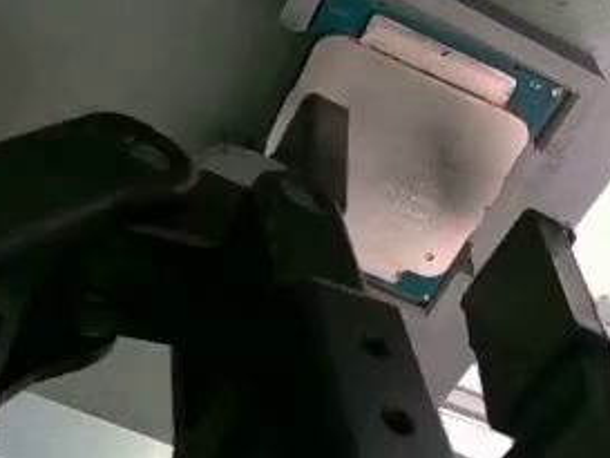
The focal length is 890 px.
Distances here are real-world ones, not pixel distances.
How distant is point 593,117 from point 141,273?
0.101 metres

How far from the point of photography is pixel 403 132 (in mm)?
161

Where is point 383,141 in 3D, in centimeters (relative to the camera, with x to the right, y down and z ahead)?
(1.4, -1.6, 16.2)

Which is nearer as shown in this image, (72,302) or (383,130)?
(72,302)

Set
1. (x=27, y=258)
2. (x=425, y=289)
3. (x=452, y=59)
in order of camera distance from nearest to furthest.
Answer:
(x=27, y=258), (x=452, y=59), (x=425, y=289)

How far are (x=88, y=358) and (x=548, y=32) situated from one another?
10.5cm

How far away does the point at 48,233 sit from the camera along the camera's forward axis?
9.5 cm

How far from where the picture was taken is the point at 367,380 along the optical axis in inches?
3.31

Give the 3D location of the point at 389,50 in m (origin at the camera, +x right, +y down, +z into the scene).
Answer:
(0.015, -0.031, 0.155)

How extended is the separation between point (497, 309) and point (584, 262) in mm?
55

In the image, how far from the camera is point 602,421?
0.112m

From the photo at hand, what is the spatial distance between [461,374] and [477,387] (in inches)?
0.47

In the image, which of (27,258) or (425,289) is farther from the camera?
(425,289)

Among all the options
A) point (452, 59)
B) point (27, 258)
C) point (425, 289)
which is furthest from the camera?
point (425, 289)

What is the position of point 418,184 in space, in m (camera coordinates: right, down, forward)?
(0.022, -0.008, 0.166)

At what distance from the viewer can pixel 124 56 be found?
0.174 metres

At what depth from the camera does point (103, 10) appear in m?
0.170

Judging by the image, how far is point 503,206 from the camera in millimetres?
183

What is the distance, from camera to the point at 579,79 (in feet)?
0.515

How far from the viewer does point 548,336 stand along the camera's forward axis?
0.439ft

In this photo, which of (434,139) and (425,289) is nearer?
(434,139)

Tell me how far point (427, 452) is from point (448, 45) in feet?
0.316
